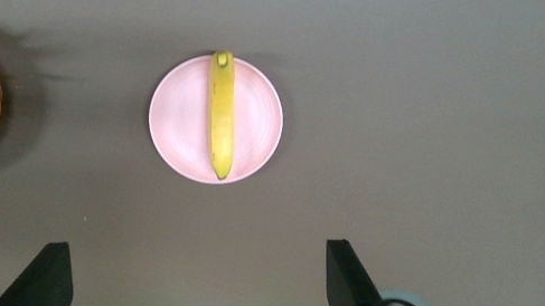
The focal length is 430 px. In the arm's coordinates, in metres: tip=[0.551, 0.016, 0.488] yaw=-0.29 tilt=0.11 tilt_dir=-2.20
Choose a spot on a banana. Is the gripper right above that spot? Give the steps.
Banana: at (223, 61)
Where the gripper would land: (227, 66)
Error right in the picture: about -0.005 m
Error up in the picture: about 0.007 m
Picture right, in the arm's axes = (cos(yaw), sin(yaw)) = (cos(-0.29), sin(-0.29)) = (0.958, -0.286)
Picture up, in the arm's axes = (-sin(yaw), cos(yaw)) = (0.286, 0.958)
Move = error right * picture right + error up * picture up = -0.005 * (0.958, -0.286) + 0.007 * (0.286, 0.958) = (-0.003, 0.008) m
New position = tip + move = (0.551, 0.016) + (-0.003, 0.008) = (0.548, 0.024) m
Length of the move = sqrt((-0.003)^2 + 0.008^2) = 0.009 m
Lined up (within 0.02 m)? 0.009 < 0.02, so yes
